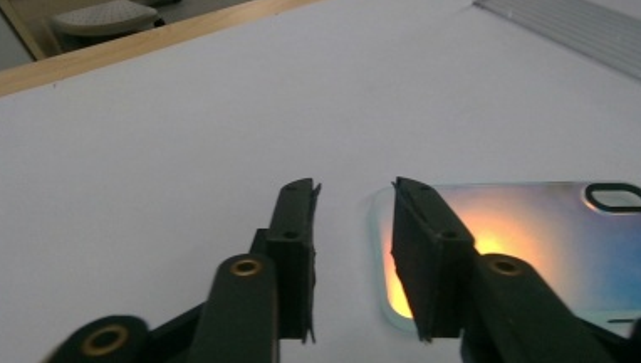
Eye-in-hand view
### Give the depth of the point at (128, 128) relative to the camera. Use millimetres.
Approximately 258 millimetres.

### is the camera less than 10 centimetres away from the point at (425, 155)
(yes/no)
No.

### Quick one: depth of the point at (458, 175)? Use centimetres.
Approximately 21.5 centimetres.

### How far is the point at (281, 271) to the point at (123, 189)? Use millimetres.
Approximately 179 millimetres.

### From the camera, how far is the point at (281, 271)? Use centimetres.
Approximately 7.8 centimetres.

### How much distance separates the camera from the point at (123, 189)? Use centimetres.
Approximately 21.8 centimetres.

